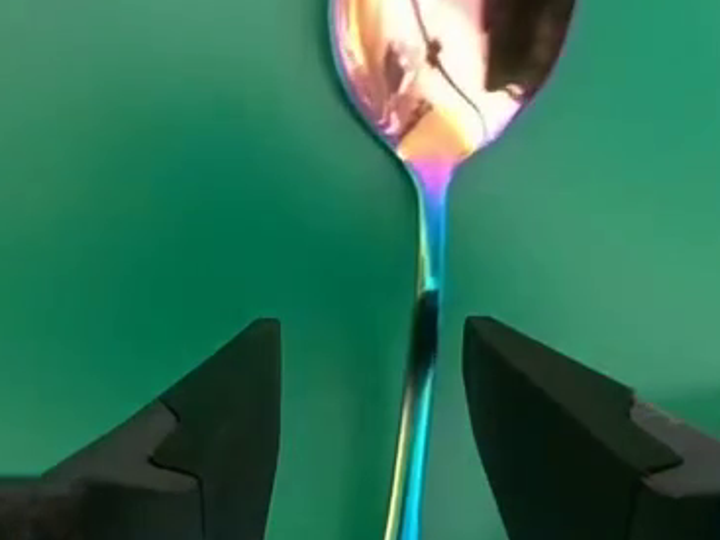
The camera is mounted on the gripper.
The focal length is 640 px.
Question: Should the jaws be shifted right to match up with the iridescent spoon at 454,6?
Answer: Yes.

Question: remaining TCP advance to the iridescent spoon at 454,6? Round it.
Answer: It's 0.02m.

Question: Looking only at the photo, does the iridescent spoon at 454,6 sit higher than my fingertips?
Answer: Yes.

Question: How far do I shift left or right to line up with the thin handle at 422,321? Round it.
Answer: It's 0.01m right.

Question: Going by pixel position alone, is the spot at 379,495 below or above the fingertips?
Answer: The spot at 379,495 appears below the fingertips in the image.

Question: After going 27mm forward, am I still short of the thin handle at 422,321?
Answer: No.

